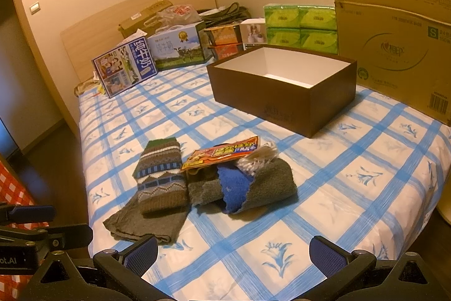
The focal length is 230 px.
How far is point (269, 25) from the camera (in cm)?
69.1
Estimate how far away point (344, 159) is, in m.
0.415
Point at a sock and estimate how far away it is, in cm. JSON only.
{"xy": [162, 188], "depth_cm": 39.7}
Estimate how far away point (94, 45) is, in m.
1.299
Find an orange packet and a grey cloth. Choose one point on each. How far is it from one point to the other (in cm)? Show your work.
Orange packet: at (221, 153), depth ~ 42.0 cm
Grey cloth: at (127, 224), depth ~ 38.5 cm
Offset across the image ~ 21.0 cm
Depth offset = 42.0 - 38.5 = 3.5 cm
Distance = sqrt(offset across the image**2 + depth offset**2) = sqrt(21.0**2 + 3.5**2) = 21.3 cm
